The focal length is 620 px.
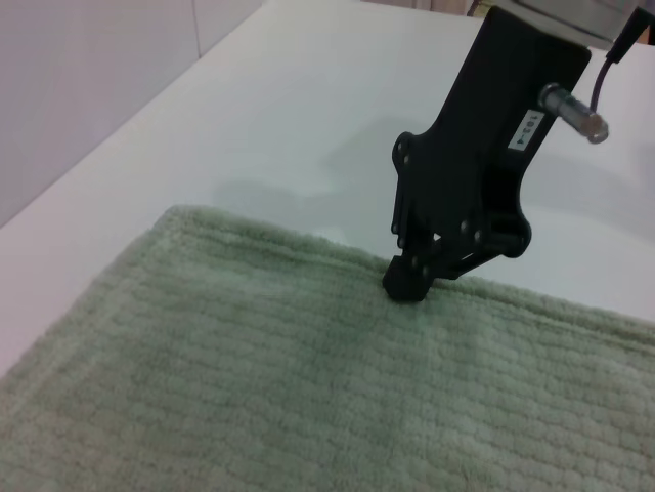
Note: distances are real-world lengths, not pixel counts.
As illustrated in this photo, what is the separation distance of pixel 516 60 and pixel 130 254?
223 millimetres

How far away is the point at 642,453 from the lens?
0.27m

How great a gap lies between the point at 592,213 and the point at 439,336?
150 mm

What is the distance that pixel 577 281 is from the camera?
345mm

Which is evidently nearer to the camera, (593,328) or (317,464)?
(317,464)

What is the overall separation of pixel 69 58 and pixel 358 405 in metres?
0.27

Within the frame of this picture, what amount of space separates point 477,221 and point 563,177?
7.70 inches

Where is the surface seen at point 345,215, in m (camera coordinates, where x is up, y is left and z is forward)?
(0.020, -0.015, 0.381)

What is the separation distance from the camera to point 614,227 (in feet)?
1.25

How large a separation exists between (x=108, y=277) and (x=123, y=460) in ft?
0.36

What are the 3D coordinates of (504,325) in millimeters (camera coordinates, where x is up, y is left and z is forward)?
(-39, -92, 315)

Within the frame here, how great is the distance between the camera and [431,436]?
0.882 feet

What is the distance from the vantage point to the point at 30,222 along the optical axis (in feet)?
1.23

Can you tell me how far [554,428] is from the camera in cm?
27.3

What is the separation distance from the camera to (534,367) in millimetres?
296

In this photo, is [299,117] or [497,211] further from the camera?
[299,117]

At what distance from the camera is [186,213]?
365 mm

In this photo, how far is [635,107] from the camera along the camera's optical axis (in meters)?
0.48

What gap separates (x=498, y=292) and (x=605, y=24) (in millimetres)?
148

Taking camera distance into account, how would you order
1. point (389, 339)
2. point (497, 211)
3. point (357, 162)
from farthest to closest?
point (357, 162) > point (389, 339) > point (497, 211)

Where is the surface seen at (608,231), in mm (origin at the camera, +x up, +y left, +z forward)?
(10, -172, 376)

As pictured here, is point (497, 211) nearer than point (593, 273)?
Yes

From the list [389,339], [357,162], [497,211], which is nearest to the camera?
[497,211]
